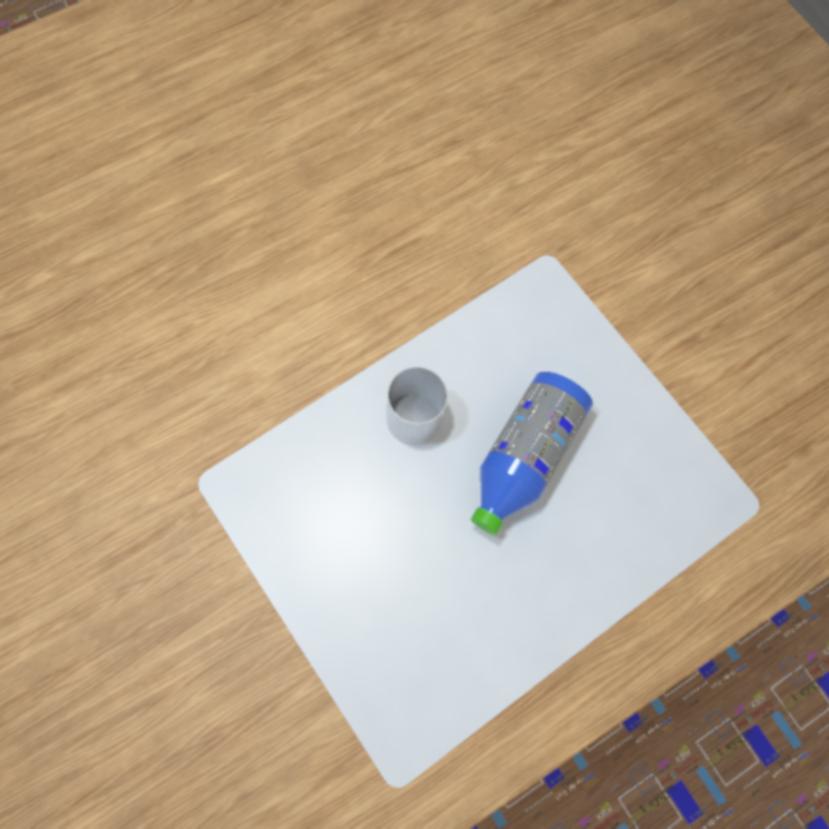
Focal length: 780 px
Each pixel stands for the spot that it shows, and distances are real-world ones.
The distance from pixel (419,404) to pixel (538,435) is 5.4 in.
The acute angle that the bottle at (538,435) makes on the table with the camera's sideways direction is 59°.
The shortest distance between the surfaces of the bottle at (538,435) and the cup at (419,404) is 2.3 in.
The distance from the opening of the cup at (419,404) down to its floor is 3.0 in.
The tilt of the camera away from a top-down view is 18°.
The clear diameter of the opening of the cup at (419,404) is 2.2 in.
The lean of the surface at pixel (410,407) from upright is 90°.
